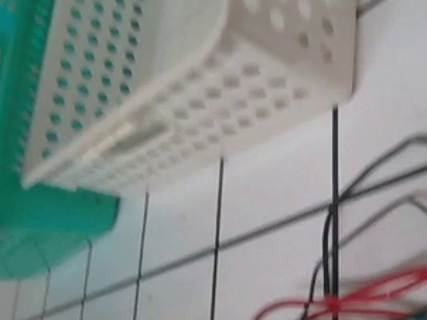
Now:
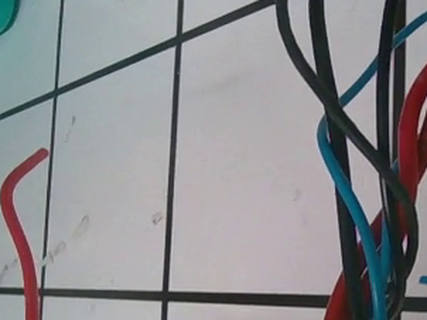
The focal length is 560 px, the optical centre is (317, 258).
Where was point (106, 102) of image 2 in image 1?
[171, 288]
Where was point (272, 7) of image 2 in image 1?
[270, 233]
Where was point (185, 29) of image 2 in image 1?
[221, 242]
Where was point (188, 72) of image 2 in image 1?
[222, 271]
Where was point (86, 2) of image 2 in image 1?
[161, 218]
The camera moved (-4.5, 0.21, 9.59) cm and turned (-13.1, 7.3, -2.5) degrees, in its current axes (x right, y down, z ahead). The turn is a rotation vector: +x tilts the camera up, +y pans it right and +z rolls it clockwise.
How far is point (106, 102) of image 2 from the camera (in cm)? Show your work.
Match in image 1: (171, 288)
Lens distortion: small
With the camera's turn undone = (171, 288) rotated by (13.1, -7.3, 2.5) degrees = (90, 149)
Shift in y = 149 - 102 = 47 px
Pixels from centre = 149 - 258 = -109 px
Depth = (focal length * move down - pixels from centre * move ahead) / shift = (560 * 0.21 - (-109) * 9.59) / 47 = (117.6 - (-1045.31)) / 47 = 1162.91 / 47 = 24.7 cm
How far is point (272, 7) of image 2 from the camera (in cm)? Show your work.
Match in image 1: (270, 233)
Lens distortion: small
With the camera's turn undone = (270, 233) rotated by (13.1, -7.3, 2.5) degrees = (198, 95)
Shift in y = 95 - 7 = 88 px
Pixels from centre = 95 - 258 = -163 px
Depth = (focal length * move down - pixels from centre * move ahead) / shift = (560 * 0.21 - (-163) * 9.59) / 88 = (117.6 - (-1563.17)) / 88 = 1680.77 / 88 = 19.1 cm
